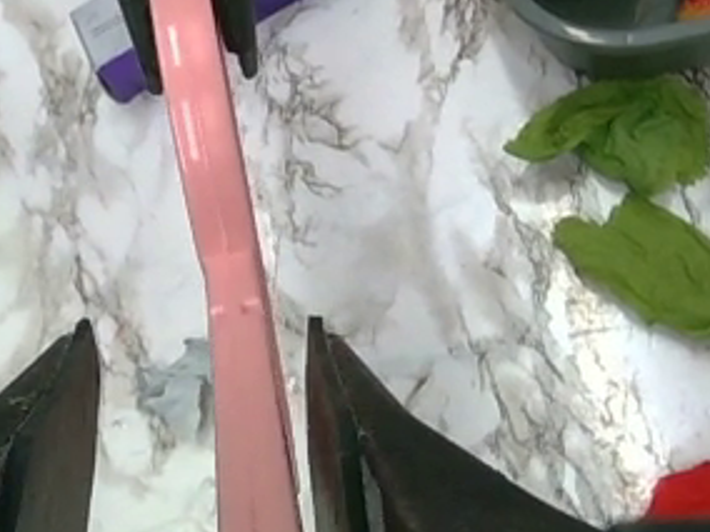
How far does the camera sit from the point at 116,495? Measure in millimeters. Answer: 479
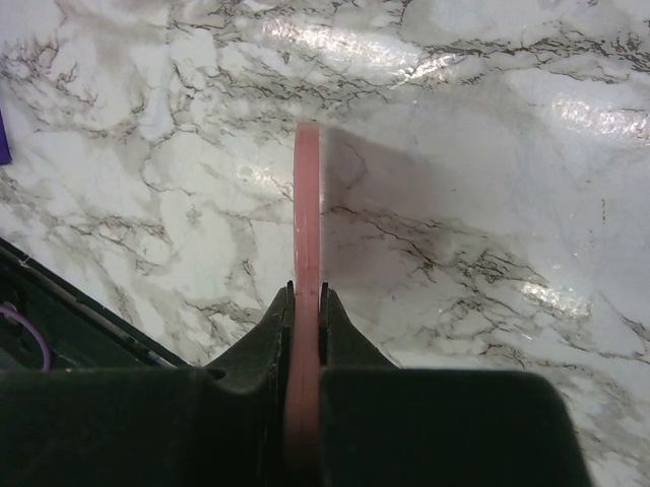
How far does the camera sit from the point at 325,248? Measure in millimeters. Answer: 275
